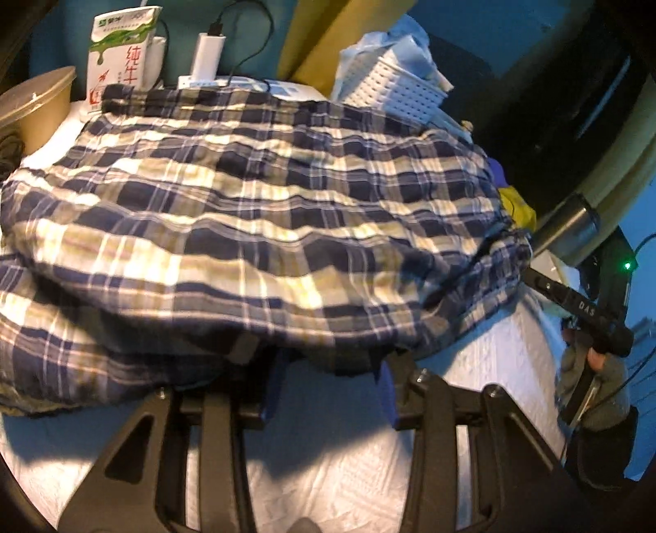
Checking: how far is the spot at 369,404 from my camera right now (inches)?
Depth: 4.8 inches.

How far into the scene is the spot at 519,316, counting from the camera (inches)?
It's about 9.2 inches away.

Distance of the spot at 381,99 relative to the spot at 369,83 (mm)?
Looks like 24 millimetres.

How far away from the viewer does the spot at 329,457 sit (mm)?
97 millimetres or so.

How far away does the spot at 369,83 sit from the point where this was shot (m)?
It's about 0.217 metres away.

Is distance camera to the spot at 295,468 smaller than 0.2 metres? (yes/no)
Yes.

